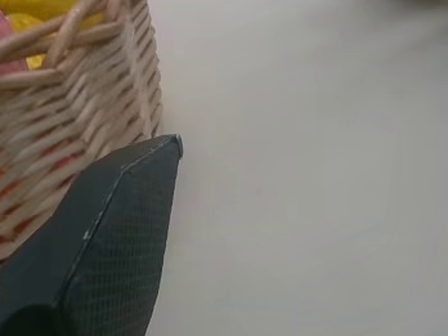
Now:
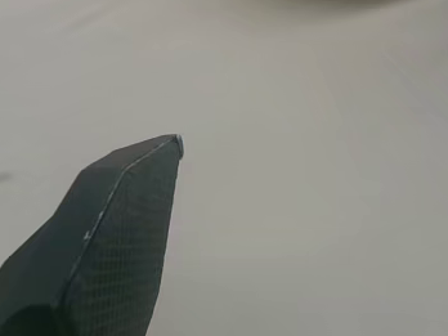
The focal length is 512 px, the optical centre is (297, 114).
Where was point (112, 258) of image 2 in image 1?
on the gripper
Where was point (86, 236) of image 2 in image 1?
on the gripper
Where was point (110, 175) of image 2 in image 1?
on the gripper
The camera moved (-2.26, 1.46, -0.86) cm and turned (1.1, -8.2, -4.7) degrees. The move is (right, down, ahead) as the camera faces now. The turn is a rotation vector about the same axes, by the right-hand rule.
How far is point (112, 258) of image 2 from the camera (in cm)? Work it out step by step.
In image 1: it moves with the camera, so can't triangulate
Depth by eye ~ 6.7 cm
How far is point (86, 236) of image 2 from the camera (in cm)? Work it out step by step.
In image 1: it moves with the camera, so can't triangulate
Depth by eye ~ 6.2 cm
